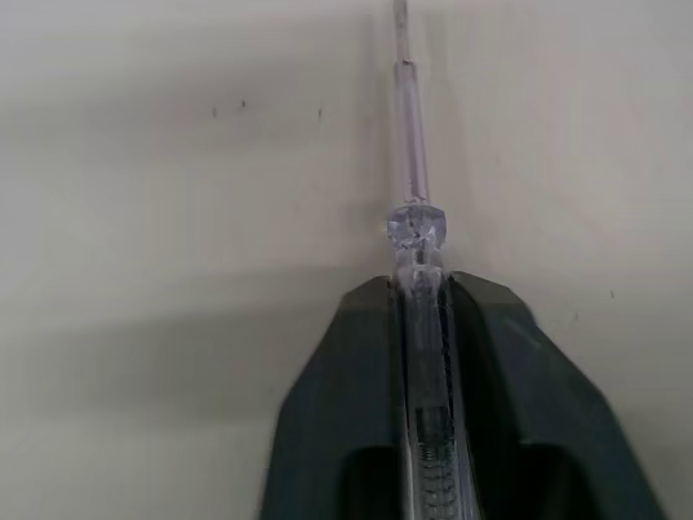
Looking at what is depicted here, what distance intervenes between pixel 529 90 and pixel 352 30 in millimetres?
48

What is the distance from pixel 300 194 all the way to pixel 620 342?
0.075 metres

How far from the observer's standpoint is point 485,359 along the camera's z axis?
0.228 ft

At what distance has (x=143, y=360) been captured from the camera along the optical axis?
10.3 cm

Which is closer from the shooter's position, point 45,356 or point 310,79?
point 45,356

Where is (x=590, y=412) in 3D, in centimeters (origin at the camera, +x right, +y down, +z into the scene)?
(3.0, 1.9, 6.1)

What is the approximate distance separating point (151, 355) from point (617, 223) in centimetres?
10.4

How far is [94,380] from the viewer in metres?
0.102

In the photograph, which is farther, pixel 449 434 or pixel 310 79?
pixel 310 79

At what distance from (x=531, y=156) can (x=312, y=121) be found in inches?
2.07

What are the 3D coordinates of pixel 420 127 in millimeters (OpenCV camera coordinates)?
(18, -32, 118)

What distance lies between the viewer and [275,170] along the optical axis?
0.116 m

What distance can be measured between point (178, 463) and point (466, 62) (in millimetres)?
112

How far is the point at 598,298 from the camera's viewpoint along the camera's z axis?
4.14 inches

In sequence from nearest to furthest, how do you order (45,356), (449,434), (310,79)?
(449,434) → (45,356) → (310,79)

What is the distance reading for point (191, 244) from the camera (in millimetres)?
111

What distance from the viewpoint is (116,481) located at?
0.313 ft

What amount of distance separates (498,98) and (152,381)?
0.332 feet

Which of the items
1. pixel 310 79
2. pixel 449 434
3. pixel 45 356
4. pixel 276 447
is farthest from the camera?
pixel 310 79

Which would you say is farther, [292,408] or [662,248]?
[662,248]

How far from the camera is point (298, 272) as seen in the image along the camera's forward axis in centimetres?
10.8

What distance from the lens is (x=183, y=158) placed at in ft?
0.386

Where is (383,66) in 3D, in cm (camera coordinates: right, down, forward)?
(1.0, -4.9, 12.6)
